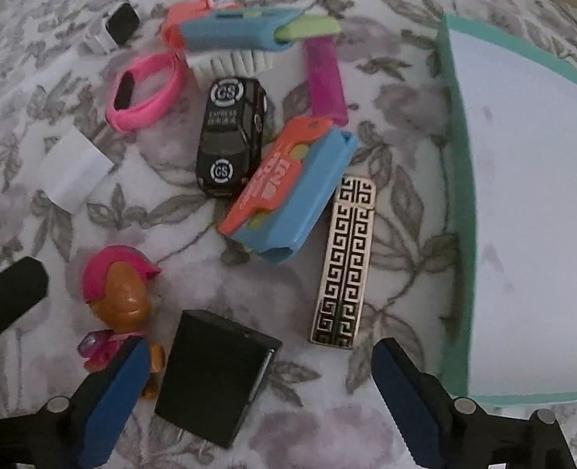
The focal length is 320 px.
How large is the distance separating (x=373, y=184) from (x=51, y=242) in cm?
19.7

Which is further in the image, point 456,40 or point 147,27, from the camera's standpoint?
point 147,27

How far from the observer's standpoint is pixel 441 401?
0.072 meters

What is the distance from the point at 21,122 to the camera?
0.202 m

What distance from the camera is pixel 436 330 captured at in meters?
0.141

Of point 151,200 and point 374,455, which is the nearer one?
point 374,455

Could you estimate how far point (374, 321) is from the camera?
14.4 cm

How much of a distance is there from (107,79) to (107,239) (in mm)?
139

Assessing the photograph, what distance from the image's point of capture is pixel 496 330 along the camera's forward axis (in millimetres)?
136

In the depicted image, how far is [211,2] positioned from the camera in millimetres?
190

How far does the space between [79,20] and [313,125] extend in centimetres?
32.4

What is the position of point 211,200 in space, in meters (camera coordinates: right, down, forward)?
(-0.041, -0.018, 0.165)

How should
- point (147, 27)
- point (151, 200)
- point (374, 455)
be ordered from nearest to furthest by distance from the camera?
point (374, 455)
point (151, 200)
point (147, 27)

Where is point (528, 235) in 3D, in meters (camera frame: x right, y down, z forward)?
(0.141, -0.002, 0.147)

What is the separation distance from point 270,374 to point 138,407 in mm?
75

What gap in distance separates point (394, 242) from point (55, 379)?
21.2 cm

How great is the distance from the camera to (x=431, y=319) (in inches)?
5.60

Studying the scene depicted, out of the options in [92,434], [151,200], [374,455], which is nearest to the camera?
[92,434]

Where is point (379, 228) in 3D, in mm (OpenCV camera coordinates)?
(46, -3, 156)

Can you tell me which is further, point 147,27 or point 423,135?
point 147,27

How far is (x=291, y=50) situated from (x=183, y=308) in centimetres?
17.7

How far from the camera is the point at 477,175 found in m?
0.158

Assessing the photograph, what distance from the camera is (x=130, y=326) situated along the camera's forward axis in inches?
5.00
